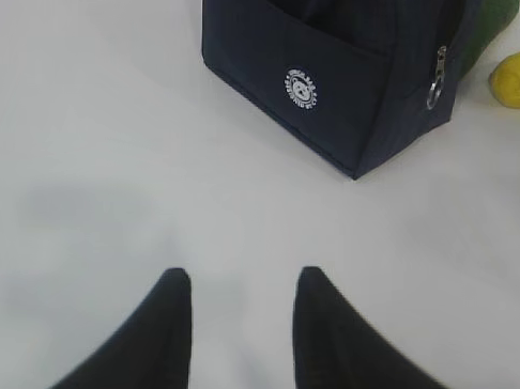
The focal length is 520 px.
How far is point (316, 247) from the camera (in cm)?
40.4
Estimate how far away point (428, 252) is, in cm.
39.6
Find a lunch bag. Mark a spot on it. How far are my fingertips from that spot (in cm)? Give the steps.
Where the fingertips would meet: pixel (242, 305), depth ≈ 12.0 cm
Lunch bag: pixel (339, 46), depth ≈ 36.5 cm
Ahead = object depth − fingertip depth = 36.5 − 12.0 = 24.5 cm
Right of the fingertips ≈ 7.2 cm
Down from the fingertips ≈ -11.5 cm
Distance = √(ahead² + right² + down²) = √(24.5² + 7.2² + (-11.5)²) = 28.0 cm
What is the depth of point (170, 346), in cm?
9.0
